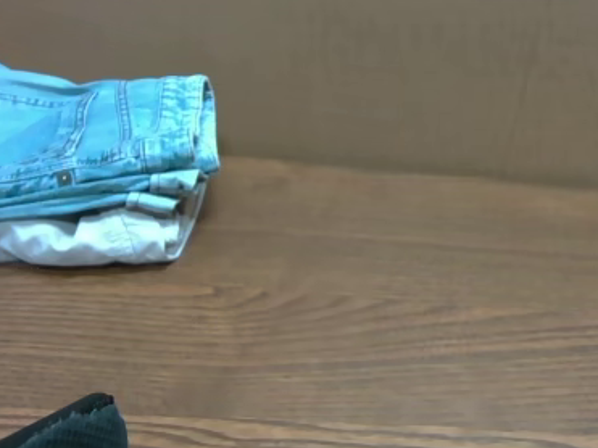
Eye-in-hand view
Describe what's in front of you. I see a brown wood-grain surface with a plain brownish backdrop behind it. Folded light-blue denim lies on top of some white fabric at the upper left, and a dark object, probably part of my gripper, pokes in at the bottom left corner. The rest of the surface is empty.
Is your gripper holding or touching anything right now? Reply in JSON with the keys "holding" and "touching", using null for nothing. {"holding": null, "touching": null}
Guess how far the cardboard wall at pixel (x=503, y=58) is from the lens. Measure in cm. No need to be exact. 55
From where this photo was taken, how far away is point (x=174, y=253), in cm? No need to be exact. 43
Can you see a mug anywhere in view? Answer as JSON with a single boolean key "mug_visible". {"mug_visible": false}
